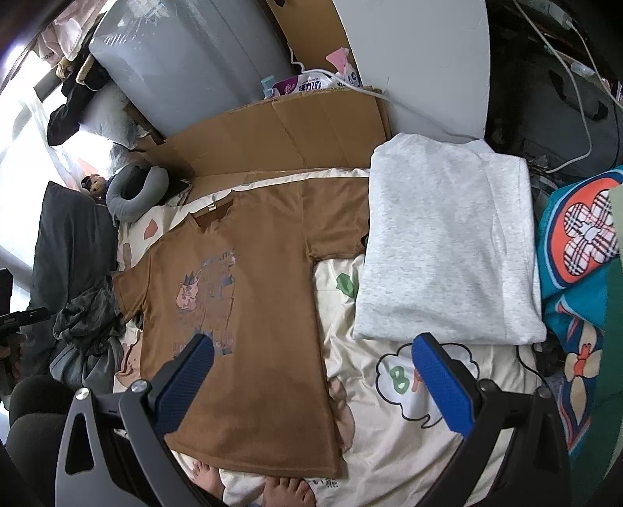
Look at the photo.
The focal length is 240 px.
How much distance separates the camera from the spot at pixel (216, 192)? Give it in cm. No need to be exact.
74 cm or so.
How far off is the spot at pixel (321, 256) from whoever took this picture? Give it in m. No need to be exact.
0.47 m.
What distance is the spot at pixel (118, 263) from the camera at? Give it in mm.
733 mm from the camera.
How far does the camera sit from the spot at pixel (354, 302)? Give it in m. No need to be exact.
Roughly 0.40 m from the viewpoint.
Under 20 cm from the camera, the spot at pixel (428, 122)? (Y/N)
N
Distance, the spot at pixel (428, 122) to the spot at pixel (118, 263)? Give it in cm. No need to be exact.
I get 111 cm.
